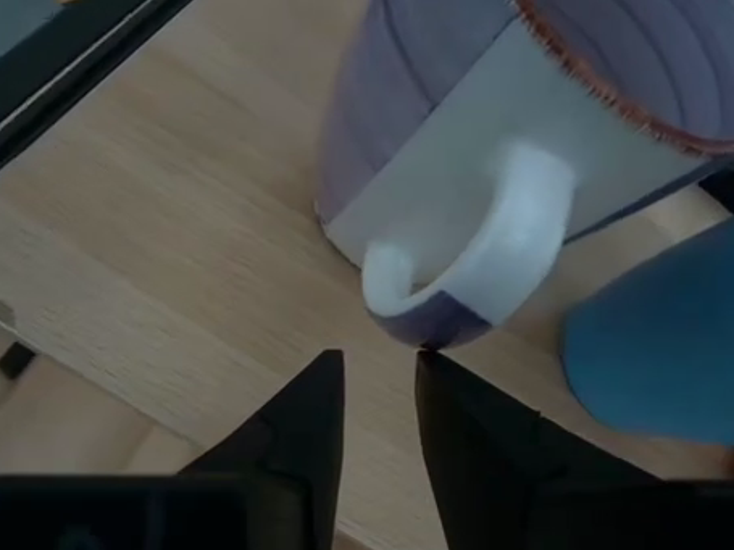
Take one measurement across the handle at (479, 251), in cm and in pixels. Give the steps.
Physical span ≈ 4.4 cm
Edges: (380, 323), (576, 181)
Apparent span = √((576 − 380)² + (323 − 181)²) = 242 px
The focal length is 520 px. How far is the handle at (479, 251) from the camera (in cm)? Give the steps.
Depth = focal length × physical span / apparent span = 520 × 4.4 / 242 = 9.5 cm
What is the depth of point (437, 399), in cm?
9.0
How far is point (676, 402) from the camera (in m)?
0.162
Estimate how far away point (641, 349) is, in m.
0.167
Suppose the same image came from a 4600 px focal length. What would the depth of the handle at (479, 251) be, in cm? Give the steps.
Depth = focal length × physical span / apparent span = 4600 × 4.4 / 242 = 83.6 cm
